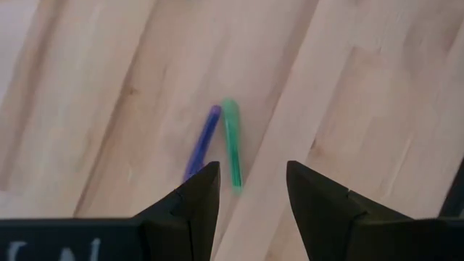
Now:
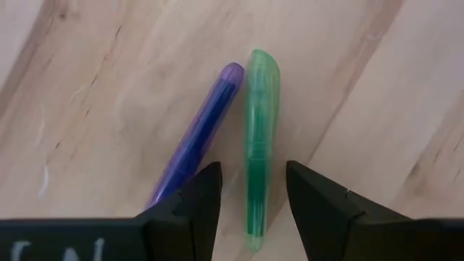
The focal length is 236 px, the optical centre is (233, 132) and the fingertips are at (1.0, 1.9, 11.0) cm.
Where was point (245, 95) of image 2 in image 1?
[223, 119]
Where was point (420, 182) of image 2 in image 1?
[317, 150]
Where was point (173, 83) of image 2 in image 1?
[187, 117]
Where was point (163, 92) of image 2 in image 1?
[183, 122]
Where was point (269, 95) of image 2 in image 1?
[234, 117]
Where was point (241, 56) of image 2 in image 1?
[219, 101]
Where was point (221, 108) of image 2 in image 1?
[212, 126]
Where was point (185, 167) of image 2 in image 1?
[198, 159]
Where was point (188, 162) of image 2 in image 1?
[200, 154]
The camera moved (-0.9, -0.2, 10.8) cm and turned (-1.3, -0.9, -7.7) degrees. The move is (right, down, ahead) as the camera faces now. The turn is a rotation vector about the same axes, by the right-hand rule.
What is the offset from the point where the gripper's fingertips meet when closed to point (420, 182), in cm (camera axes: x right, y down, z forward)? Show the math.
In image 1: (317, 150)
Lens distortion: small
With the camera's turn undone = (317, 150) rotated by (1.3, 0.9, 7.7) degrees = (318, 156)
Parallax in x = 318 - 420 = -102 px
Pixels from centre = 318 - 233 = 85 px
Depth = (focal length * move right - pixels from centre * move ahead) / parallax = (236 * (-0.9) - 85 * 10.8) / (-102) = (-212.4 - 918) / (-102) = -1130.4 / (-102) = 11.1 cm
Right of the camera = (x - centre x) * depth / focal length = (420 - 233) * 11.1 / 236 = 8.8 cm
Down from the camera = (y - centre y) * depth / focal length = (182 - 132) * 11.1 / 236 = 2.4 cm
Offset = (right, down, depth) - fingertips = (8.8, 2.4, 11.1) - (1.0, 1.9, 11.0) = (7.8, 0.5, 0.1) cm
Between the fingers? no
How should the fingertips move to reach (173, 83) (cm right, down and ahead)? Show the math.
In image 1: (187, 117)
Lens distortion: small
With the camera's turn undone = (187, 117) rotated by (1.3, 0.9, 7.7) degrees = (194, 106)
Parallax in y = 106 - 83 = 23 px
Pixels from centre = 106 - 132 = -26 px
Depth = (focal length * move down - pixels from centre * move ahead) / parallax = (236 * (-0.2) - (-26) * 10.8) / 23 = (-47.2 - (-280.8)) / 23 = 233.6 / 23 = 10.2 cm
Right of the camera = (x - centre x) * depth / focal length = (173 - 233) * 10.2 / 236 = -2.6 cm
Down from the camera = (y - centre y) * depth / focal length = (83 - 132) * 10.2 / 236 = -2.1 cm
Offset = (right, down, depth) - fingertips = (-2.6, -2.1, 10.2) - (1.0, 1.9, 11.0) = (-3.6, -4.0, -0.8) cm
Between the fingers? no
